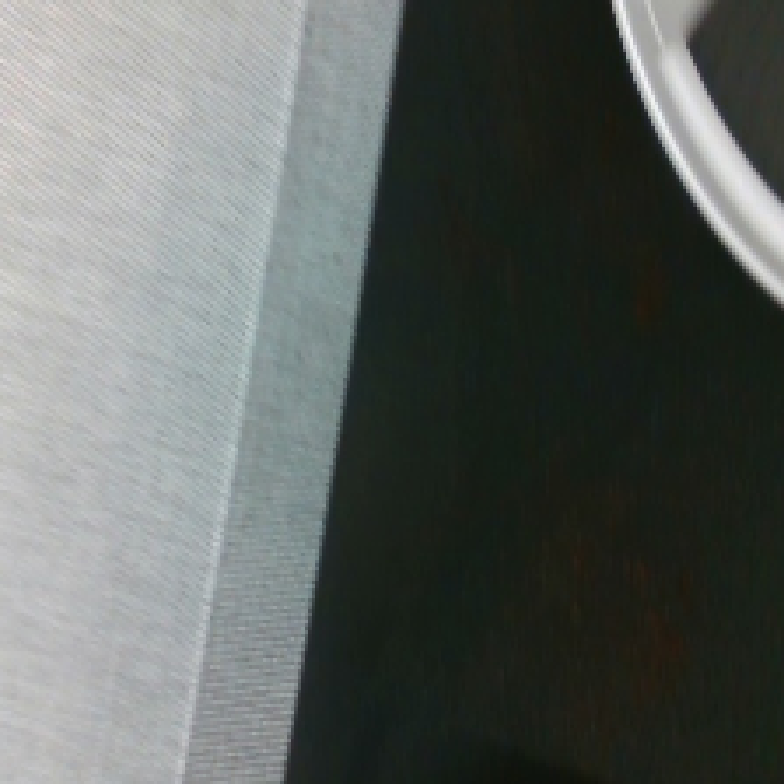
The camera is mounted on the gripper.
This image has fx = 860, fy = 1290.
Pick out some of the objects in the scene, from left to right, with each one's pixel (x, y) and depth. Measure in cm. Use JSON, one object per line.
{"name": "white fabric cloth", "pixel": [187, 187], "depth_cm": 37.6}
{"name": "white round plastic object", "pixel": [740, 204], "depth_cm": 36.1}

